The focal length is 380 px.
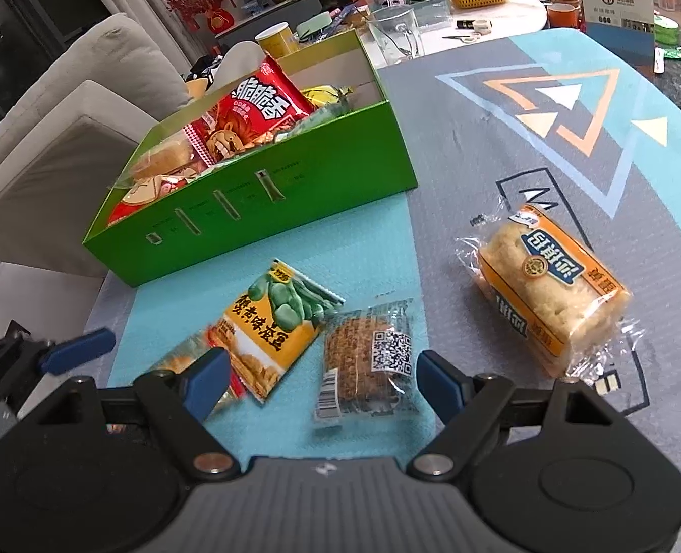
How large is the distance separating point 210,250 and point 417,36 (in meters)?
0.51

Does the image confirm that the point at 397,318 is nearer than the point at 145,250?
Yes

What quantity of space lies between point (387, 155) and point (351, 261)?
7.2 centimetres

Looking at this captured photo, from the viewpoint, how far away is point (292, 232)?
0.28 meters

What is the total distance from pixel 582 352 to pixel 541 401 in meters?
0.07

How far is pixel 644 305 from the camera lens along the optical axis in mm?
142

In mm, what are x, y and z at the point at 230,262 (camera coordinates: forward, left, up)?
(285, 86, 11)

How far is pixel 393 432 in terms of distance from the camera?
162mm

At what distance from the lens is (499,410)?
75mm

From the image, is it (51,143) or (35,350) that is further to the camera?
(51,143)

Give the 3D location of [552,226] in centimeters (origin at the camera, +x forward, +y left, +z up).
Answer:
(15.3, -9.8, 2.3)

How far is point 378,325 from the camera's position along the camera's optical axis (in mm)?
179

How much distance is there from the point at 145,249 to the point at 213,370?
0.706ft

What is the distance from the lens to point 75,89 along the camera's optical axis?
411 millimetres

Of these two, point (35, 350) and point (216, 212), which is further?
point (216, 212)

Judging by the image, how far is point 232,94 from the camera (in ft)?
0.98

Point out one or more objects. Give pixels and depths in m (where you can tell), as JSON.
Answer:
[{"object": "worktop", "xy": [571, 141], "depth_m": 0.221}, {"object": "yellow-and-green bean packet", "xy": [274, 328], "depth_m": 0.209}, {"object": "green box", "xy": [269, 212], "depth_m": 0.264}, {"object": "big red crisp bag", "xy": [253, 116], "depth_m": 0.289}, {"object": "wrapped orange-labelled cake", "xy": [551, 283], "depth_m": 0.137}, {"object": "yellow packet", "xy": [327, 94]}]

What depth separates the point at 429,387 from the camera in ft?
0.38
